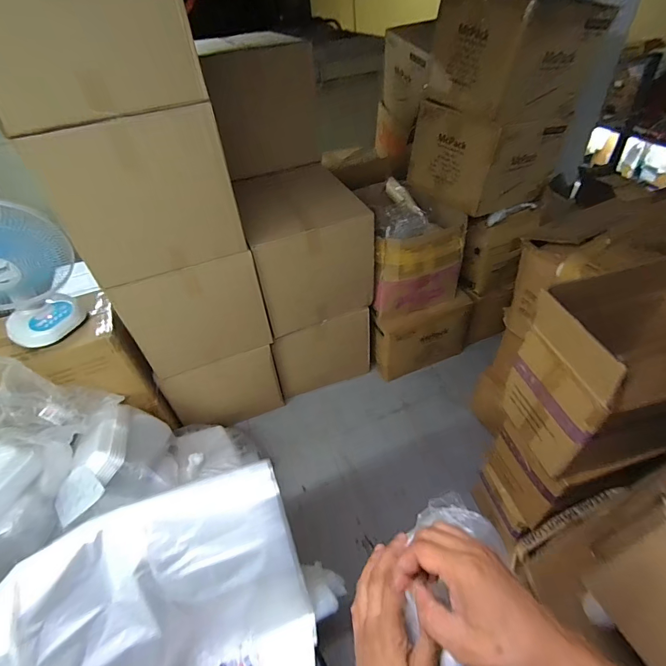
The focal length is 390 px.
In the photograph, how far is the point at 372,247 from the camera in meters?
1.431

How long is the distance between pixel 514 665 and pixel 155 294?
1.234 metres

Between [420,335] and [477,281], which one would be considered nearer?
[420,335]

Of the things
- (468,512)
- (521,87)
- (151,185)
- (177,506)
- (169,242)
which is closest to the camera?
(468,512)

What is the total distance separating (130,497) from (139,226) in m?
0.794

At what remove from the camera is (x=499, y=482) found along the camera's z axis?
47.29 inches

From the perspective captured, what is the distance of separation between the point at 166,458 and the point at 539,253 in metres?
1.357

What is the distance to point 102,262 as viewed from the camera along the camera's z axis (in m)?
1.097

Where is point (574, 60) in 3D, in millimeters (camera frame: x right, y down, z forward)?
(880, -993, 1403)

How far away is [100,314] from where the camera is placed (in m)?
1.326

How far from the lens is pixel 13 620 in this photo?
59.0cm

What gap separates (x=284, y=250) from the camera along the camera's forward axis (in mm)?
1305

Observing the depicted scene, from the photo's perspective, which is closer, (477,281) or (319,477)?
(319,477)

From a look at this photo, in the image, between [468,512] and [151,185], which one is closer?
[468,512]

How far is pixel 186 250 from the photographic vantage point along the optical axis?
117.6 centimetres

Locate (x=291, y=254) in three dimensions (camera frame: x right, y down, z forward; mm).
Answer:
(-142, -271, 1333)

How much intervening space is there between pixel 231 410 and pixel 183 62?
1.287 m

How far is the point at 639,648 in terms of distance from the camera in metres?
0.518

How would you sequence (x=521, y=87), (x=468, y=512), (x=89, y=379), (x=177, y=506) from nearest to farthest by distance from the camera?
(x=468, y=512)
(x=177, y=506)
(x=89, y=379)
(x=521, y=87)

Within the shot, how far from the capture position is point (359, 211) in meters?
1.346

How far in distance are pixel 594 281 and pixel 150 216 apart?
3.996 feet

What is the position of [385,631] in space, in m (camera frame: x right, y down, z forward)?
(0.048, 0.278, 0.359)

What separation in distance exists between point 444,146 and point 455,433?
119.4cm
